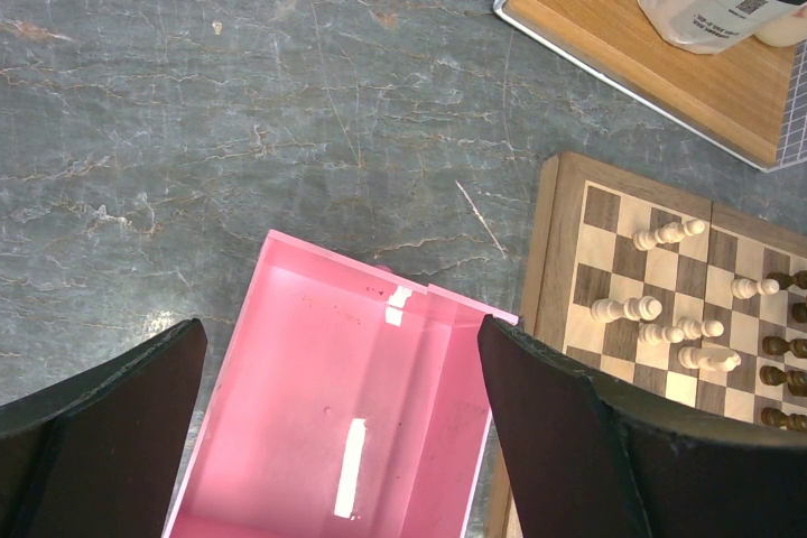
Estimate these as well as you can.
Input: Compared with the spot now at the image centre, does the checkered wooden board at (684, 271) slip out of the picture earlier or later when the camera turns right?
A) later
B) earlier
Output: A
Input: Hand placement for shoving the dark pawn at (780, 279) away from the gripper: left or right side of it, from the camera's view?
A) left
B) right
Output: A
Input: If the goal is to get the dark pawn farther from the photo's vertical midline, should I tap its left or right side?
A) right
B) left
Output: B
